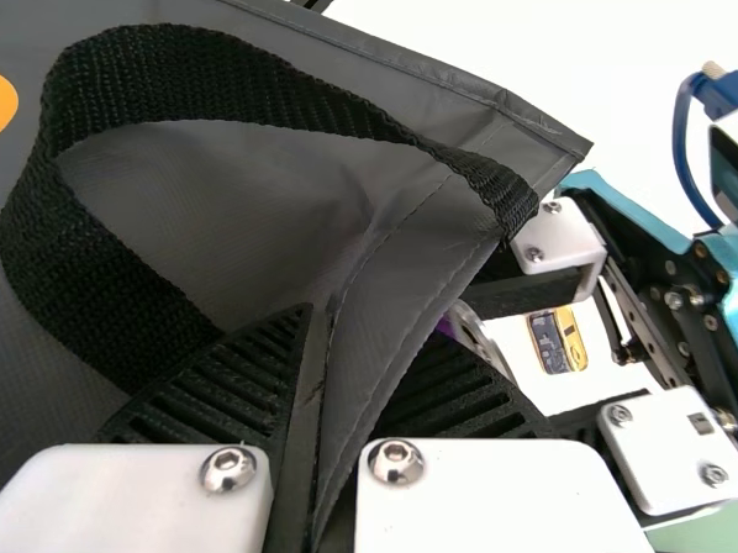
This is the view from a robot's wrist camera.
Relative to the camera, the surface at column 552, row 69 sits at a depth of 76.1 centimeters.
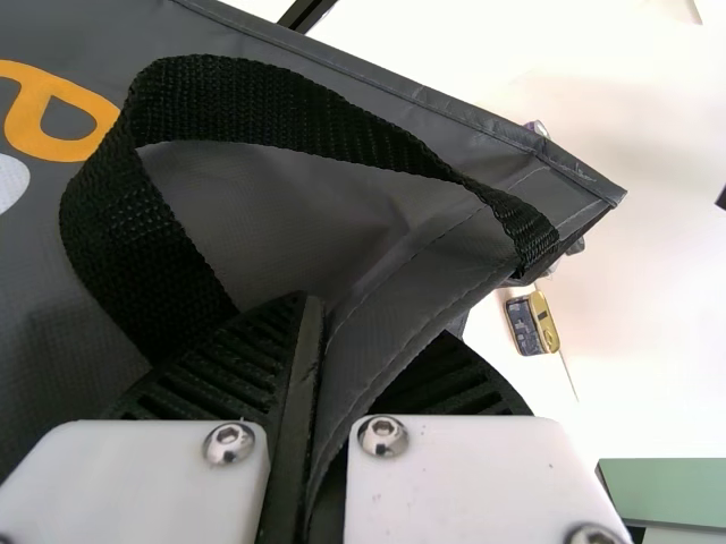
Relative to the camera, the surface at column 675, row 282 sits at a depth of 69.2 centimeters.
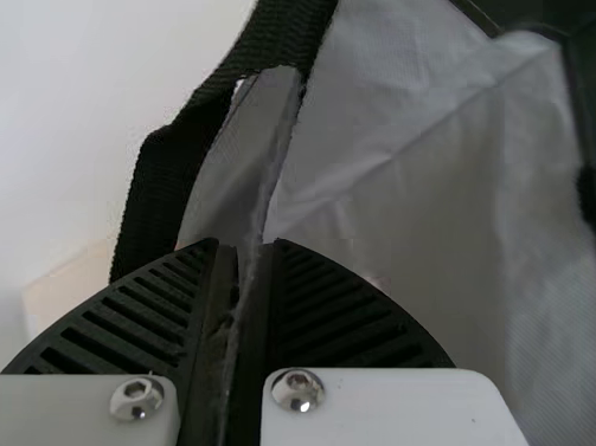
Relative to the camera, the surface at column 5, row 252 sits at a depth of 51.5 centimeters.
